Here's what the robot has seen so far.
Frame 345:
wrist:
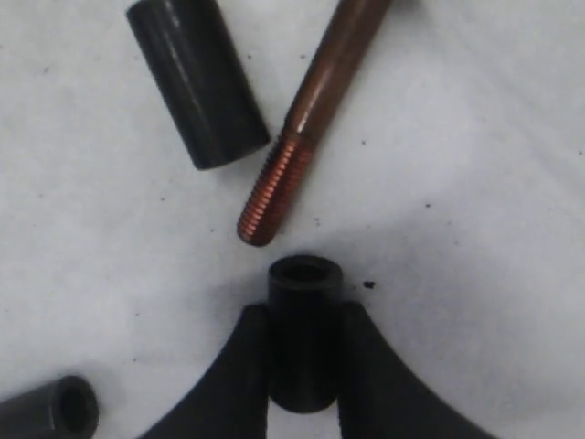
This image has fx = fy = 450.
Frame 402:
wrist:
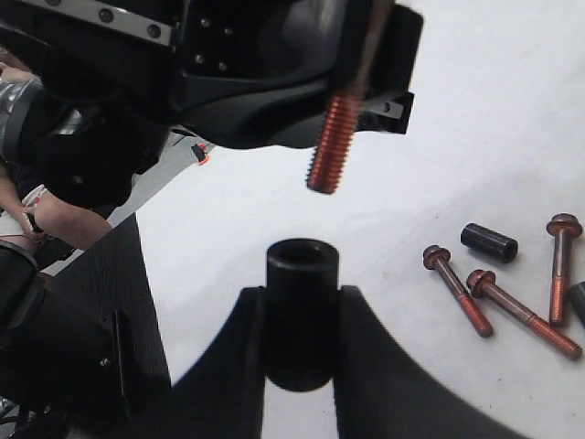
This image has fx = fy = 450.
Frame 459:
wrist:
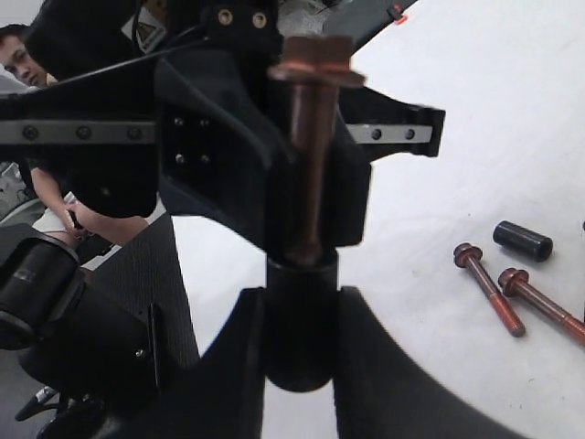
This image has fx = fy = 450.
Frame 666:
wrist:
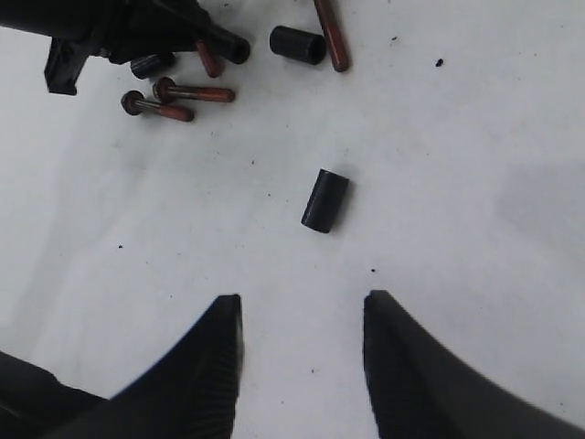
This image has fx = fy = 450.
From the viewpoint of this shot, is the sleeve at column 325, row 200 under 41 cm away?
Yes.

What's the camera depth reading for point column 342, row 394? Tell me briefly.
Close to 25.1 cm.

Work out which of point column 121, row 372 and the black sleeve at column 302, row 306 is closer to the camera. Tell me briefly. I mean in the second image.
The nearer one is the black sleeve at column 302, row 306.

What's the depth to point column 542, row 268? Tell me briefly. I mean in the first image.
It's roughly 11.9 cm from the lens.

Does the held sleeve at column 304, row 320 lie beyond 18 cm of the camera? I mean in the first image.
No.

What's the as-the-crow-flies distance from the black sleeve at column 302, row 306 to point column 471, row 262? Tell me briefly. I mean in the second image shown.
The distance is about 25.1 cm.

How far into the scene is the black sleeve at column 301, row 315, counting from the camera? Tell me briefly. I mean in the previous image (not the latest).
About 10.4 cm from the camera.

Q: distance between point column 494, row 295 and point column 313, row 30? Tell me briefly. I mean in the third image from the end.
They're about 23.3 cm apart.

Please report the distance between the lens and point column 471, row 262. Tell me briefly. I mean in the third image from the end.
Close to 32.1 cm.

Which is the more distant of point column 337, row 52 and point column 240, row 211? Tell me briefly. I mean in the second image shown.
The farther one is point column 240, row 211.

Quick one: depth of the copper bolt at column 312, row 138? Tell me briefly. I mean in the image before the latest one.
Maybe 9.4 cm.

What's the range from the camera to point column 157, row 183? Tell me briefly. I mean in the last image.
Its depth is about 36.1 cm.

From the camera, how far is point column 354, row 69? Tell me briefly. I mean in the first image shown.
The depth is 9.4 cm.

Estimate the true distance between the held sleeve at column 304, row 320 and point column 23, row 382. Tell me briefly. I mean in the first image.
8.5 cm

